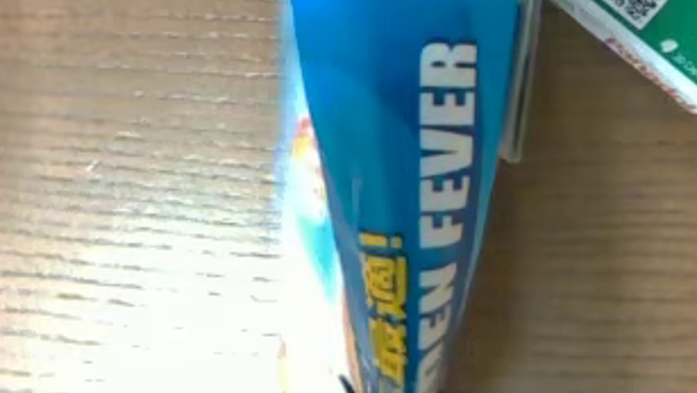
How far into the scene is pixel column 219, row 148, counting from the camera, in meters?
Roughly 0.176 m.
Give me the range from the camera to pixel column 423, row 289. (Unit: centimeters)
Maybe 7.3 cm.
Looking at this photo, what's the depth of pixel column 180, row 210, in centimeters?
Approximately 18.1 cm.
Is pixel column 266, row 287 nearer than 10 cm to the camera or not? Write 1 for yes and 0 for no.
0
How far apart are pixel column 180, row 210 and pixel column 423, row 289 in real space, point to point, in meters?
Close to 0.118 m.
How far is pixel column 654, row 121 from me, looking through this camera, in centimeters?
The camera is 16.1 cm from pixel column 654, row 121.
